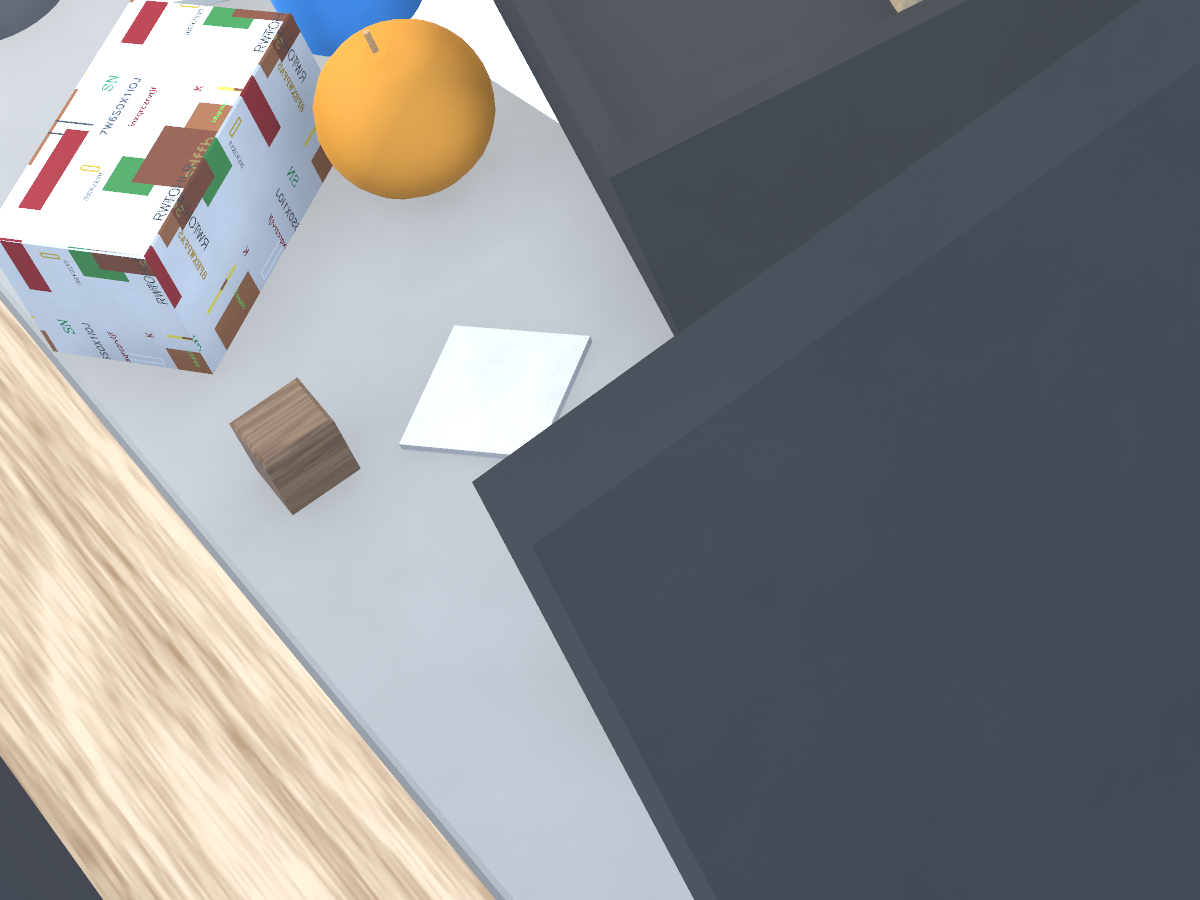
Distance between the point at 189,183 and the block at 295,446 please
=> about 0.12 meters
Could you estimate how far the box at 167,186 is from the camera?
=> about 1.45 meters
If I drew a straight line from the tile at 494,391 to the box at 167,186, how long would it be?
=> about 0.14 meters
From this vantage point, how far off is the tile at 494,391?
=> about 1.42 meters
From this vantage point, how far off is the point at 6,260?
=> about 1.47 meters
